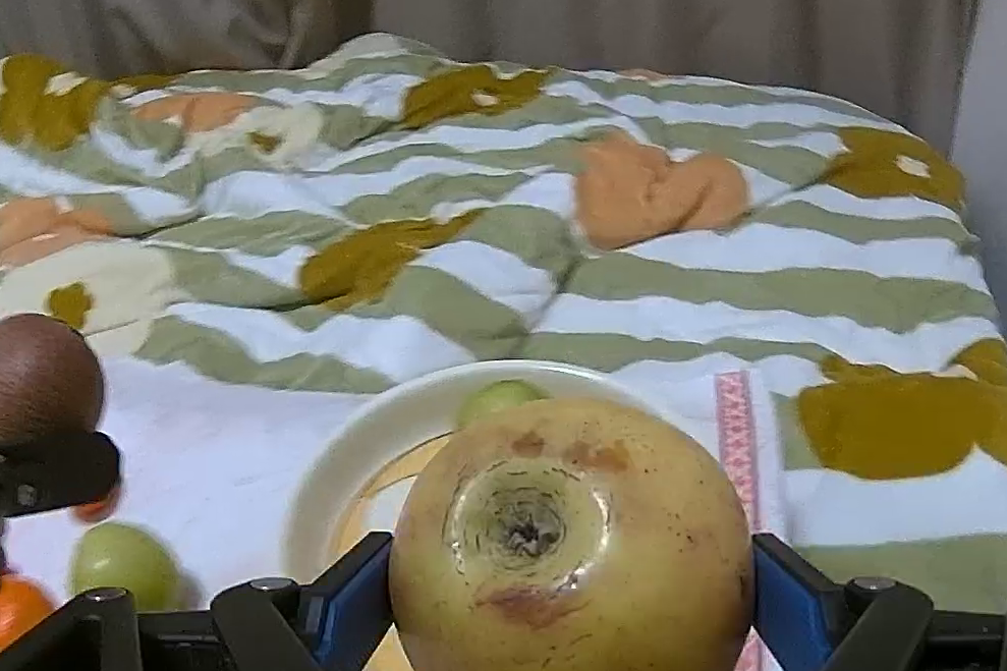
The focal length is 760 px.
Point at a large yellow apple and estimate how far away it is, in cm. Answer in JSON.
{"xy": [572, 574], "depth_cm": 10.3}
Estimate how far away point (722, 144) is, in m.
1.01
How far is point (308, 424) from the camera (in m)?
0.41
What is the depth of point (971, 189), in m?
1.13
